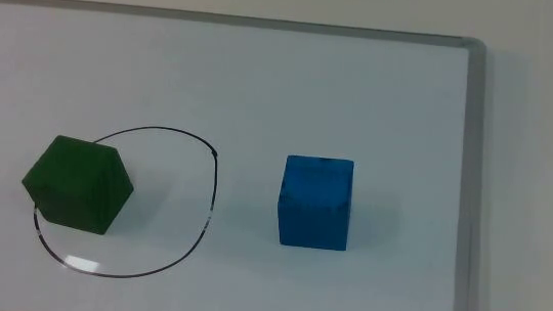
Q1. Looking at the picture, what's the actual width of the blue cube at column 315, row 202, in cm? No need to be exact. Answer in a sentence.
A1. Side to side, the width of the blue cube at column 315, row 202 is about 5 cm.

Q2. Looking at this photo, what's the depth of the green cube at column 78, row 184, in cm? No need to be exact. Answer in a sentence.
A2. From the lens, the green cube at column 78, row 184 is about 45 cm away.

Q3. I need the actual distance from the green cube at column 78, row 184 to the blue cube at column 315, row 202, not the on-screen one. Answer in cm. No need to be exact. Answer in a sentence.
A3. As the crow flies, the green cube at column 78, row 184 to the blue cube at column 315, row 202 is 17 cm.

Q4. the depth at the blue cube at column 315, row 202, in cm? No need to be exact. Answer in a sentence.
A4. The estimated depth of the blue cube at column 315, row 202 from the camera is 43 cm.

